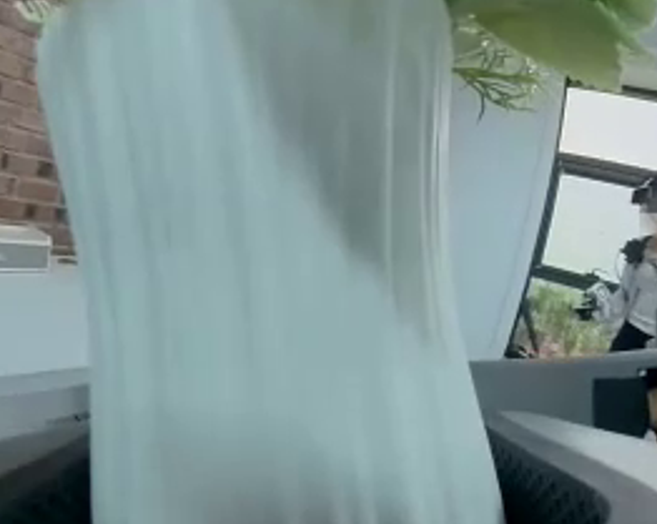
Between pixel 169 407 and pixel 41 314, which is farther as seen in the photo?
pixel 41 314

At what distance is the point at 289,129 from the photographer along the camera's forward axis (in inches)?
2.81

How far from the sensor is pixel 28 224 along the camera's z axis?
857 millimetres

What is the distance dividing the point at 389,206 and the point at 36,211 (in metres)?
1.141

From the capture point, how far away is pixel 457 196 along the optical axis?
2.517m

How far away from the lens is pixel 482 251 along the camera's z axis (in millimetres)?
2551

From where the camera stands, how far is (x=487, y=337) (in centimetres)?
260.2

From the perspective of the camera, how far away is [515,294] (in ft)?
8.473

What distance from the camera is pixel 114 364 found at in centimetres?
7.2

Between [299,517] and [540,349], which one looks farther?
[540,349]

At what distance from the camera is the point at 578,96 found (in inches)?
98.59

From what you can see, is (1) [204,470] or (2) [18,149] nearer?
(1) [204,470]

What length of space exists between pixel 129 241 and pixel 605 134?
3330 millimetres

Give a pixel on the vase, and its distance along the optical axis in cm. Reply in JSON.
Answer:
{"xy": [247, 282], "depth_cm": 7.1}

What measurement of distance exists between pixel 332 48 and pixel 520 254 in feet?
9.305

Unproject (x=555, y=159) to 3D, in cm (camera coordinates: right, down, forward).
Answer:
(167.8, -74.1, 253.2)

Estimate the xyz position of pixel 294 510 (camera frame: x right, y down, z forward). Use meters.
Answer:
(-0.006, 0.048, 0.065)
